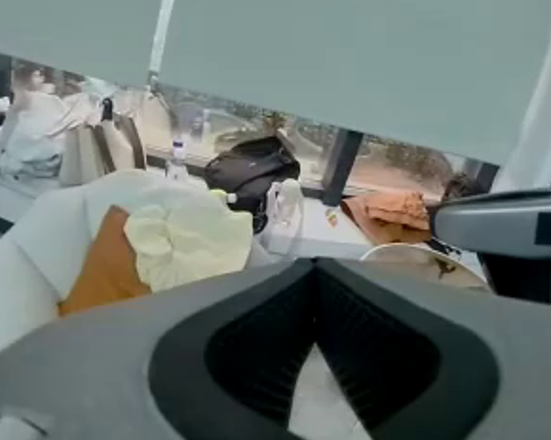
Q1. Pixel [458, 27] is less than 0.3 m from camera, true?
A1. No

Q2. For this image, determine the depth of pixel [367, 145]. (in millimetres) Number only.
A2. 1464

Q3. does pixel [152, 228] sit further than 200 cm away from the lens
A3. No

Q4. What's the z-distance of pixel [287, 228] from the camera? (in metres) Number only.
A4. 1.134

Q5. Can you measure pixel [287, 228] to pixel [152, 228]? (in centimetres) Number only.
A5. 50.1

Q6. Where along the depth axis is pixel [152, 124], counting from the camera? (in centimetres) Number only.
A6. 131.9

